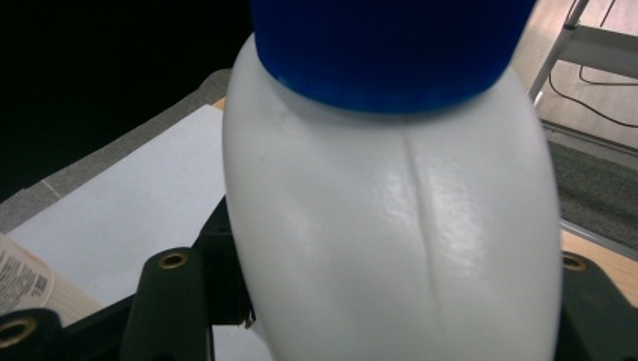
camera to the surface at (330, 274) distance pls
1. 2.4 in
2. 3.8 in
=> 1
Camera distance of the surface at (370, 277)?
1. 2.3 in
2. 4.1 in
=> 1
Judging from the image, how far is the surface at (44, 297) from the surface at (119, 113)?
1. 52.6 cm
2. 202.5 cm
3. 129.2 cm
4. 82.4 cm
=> 3
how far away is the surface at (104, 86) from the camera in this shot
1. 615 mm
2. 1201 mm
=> 2
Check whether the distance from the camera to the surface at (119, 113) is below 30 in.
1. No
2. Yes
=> 1
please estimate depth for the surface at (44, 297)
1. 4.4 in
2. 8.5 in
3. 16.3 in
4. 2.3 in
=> 2
